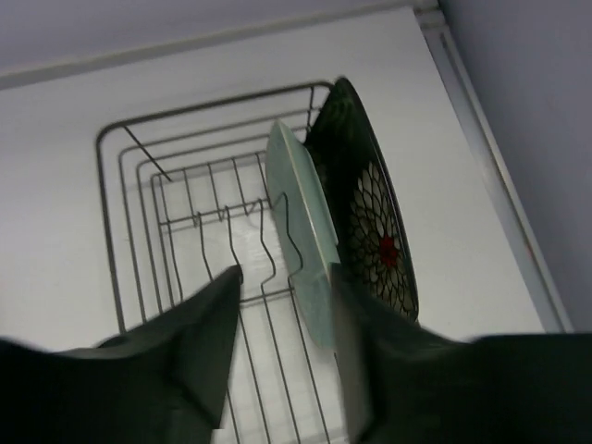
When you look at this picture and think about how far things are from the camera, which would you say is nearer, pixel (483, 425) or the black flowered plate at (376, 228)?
pixel (483, 425)
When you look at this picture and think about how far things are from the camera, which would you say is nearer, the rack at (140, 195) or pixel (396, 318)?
pixel (396, 318)
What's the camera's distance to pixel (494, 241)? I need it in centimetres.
45.2
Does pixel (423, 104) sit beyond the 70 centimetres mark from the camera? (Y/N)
N
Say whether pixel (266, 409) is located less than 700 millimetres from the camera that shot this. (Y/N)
Y
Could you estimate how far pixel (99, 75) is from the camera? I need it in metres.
0.481
